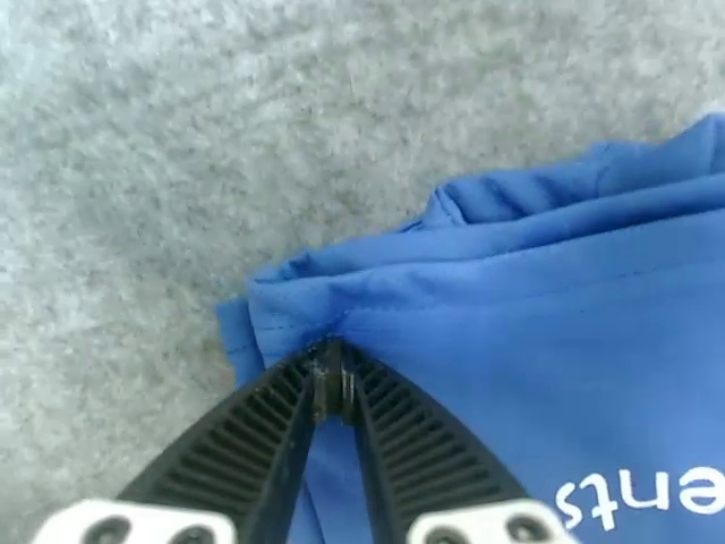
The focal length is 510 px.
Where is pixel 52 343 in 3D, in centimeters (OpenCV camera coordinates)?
(-8.4, 1.9, 13.4)

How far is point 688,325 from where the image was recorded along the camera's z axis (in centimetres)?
12.1

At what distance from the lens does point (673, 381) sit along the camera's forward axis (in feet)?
0.41

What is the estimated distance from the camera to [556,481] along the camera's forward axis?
0.442ft

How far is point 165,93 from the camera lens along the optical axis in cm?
12.1

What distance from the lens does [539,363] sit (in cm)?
12.7

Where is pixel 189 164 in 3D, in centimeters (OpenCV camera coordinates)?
(-4.5, -2.6, 12.6)

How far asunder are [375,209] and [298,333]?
0.04 metres

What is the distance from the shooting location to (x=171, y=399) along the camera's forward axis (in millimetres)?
140

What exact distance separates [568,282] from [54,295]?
0.13 m

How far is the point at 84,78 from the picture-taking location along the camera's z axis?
0.392 ft

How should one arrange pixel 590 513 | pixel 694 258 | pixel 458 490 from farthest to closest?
pixel 590 513
pixel 694 258
pixel 458 490

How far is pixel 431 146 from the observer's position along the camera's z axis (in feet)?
0.42

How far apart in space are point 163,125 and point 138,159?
1.0 centimetres

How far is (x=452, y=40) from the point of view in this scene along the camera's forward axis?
0.399ft

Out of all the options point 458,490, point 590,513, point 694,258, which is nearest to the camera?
point 458,490

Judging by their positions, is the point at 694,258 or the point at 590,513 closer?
the point at 694,258

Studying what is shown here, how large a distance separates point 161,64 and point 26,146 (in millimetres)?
38

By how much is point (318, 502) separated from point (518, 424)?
0.06 m

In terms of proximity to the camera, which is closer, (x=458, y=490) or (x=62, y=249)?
(x=458, y=490)

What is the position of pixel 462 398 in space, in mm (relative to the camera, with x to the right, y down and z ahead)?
(23, 32, 130)

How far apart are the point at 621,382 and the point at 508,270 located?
0.04m

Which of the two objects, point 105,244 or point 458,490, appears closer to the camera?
point 458,490
